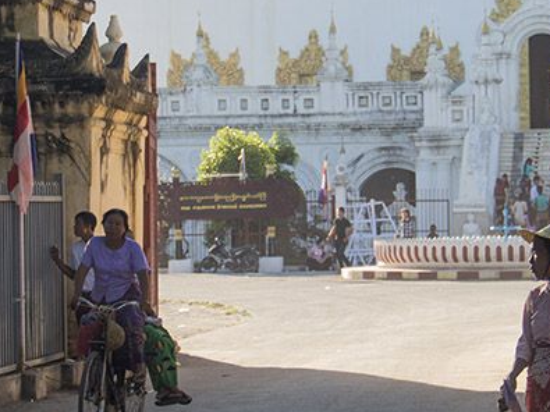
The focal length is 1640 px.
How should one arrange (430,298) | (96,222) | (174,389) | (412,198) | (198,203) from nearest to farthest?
(174,389), (96,222), (430,298), (198,203), (412,198)

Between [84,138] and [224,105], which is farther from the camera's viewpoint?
[224,105]

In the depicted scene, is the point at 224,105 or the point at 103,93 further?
the point at 224,105

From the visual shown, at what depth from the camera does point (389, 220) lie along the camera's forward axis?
134 ft

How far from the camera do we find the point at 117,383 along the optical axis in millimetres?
10541

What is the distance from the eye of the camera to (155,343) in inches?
433

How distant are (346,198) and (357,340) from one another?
23.2 m

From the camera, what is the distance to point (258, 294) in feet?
93.5

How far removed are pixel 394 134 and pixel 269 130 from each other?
3.37 m

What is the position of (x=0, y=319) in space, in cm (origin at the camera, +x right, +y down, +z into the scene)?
(-217, 90, 1307)

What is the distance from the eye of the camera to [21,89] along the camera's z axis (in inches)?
529

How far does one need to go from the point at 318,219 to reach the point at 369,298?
14881 millimetres

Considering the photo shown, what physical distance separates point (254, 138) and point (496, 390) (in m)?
27.5

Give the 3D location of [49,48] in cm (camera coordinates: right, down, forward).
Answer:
(-214, -150, 1563)

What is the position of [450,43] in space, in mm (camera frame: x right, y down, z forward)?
(5602, -5181, 52210)

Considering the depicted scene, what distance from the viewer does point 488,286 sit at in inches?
1180

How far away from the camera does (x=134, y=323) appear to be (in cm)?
1069

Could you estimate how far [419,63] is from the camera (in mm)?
52124

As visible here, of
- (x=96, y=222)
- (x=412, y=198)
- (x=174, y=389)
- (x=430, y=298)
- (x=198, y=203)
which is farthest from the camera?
(x=412, y=198)

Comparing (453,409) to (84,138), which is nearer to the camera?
(453,409)

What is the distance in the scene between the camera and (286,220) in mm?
39455

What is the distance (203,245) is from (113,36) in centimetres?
2312

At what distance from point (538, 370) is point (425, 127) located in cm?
3640
